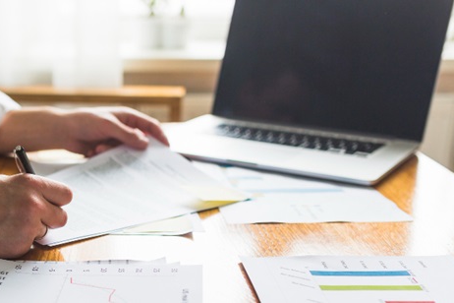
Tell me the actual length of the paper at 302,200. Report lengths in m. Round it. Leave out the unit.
0.3
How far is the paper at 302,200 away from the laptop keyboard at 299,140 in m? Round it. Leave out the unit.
0.2
